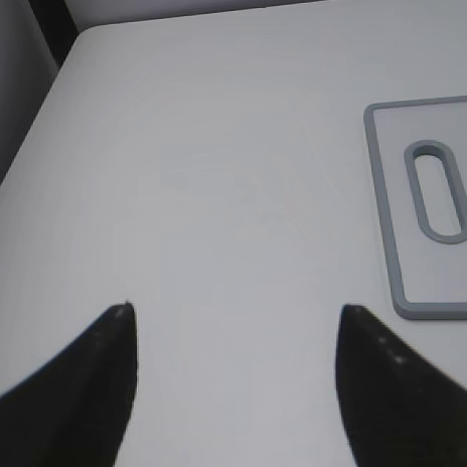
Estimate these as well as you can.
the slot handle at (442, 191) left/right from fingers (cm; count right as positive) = 17.4
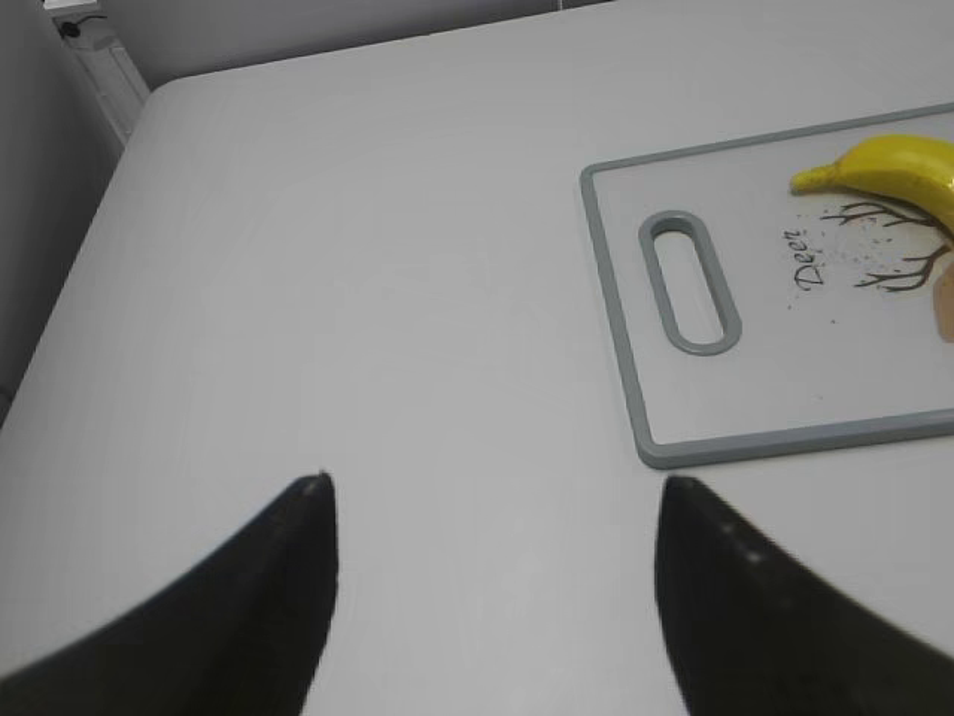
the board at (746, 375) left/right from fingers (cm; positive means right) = 13.3
